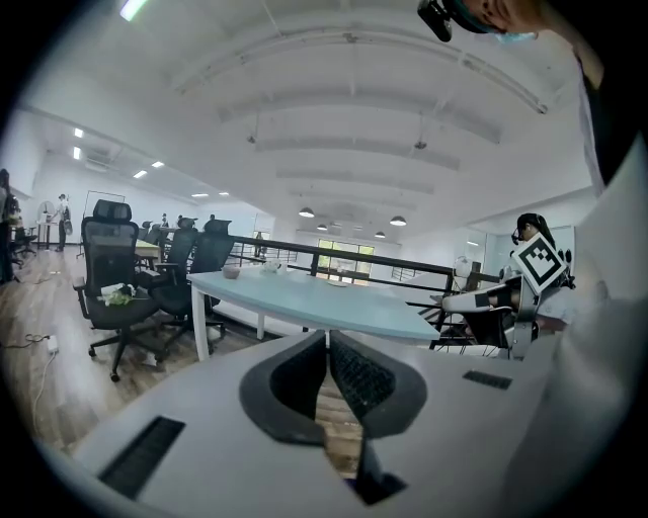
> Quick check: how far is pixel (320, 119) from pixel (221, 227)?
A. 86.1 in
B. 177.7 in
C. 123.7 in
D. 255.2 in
C
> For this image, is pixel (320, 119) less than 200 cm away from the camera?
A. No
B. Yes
A
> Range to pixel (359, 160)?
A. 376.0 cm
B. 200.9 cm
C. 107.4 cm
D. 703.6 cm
A
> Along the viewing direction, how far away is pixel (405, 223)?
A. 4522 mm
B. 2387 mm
A
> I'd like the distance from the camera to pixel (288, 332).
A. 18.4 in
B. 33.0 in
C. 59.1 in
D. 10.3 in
C
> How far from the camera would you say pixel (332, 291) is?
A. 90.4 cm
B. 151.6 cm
A
